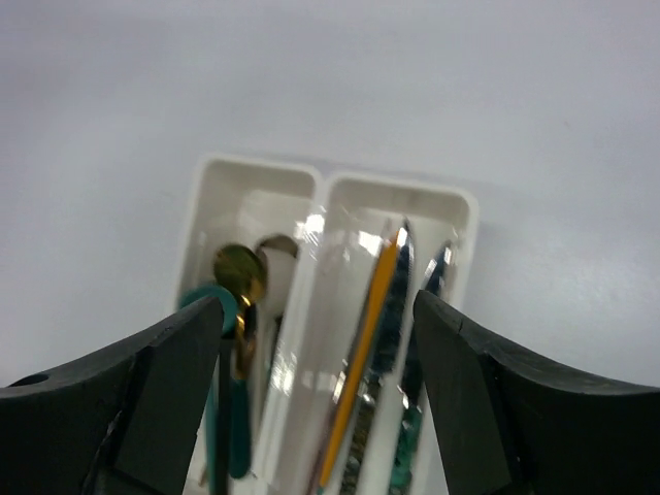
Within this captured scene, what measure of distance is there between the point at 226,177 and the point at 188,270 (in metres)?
0.075

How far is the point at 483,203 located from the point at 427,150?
0.190ft

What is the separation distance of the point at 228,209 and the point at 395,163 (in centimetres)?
13.7

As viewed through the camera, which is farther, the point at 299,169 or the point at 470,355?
the point at 299,169

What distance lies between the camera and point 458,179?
0.299m

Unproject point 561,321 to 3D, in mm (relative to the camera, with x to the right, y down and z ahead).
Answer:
(154, 47, 271)

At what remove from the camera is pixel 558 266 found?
275 millimetres

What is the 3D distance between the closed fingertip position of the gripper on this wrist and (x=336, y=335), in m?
0.165

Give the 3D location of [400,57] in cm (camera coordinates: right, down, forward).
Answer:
(5.4, -15.3, 32.2)

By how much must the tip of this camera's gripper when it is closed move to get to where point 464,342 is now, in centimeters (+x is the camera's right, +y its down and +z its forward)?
(3.6, 0.2, -5.5)

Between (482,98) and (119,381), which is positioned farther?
(482,98)

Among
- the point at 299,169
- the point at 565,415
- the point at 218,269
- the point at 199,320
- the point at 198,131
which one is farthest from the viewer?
the point at 198,131

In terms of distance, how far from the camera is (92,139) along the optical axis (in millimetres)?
399

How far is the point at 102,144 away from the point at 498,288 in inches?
14.99

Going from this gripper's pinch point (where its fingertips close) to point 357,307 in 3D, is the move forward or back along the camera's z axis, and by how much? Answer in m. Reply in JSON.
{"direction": "forward", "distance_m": 0.157}

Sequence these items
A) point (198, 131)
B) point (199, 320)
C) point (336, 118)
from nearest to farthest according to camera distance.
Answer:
point (199, 320)
point (336, 118)
point (198, 131)

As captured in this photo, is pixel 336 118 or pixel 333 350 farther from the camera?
pixel 336 118

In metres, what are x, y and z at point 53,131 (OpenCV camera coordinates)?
(-0.287, -0.122, 0.415)

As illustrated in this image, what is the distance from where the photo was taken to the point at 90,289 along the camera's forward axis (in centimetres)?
37.9

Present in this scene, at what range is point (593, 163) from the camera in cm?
27.6

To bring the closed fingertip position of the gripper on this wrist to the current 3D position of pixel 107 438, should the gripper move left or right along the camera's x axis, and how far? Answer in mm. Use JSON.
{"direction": "left", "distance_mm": 36}

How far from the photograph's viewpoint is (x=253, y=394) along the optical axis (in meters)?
0.304

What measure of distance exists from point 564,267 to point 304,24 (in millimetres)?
284

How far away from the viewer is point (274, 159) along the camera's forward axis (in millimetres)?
342

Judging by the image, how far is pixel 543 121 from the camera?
0.943 feet

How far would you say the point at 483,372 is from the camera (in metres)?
0.083

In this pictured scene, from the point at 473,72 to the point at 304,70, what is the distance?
0.137 meters
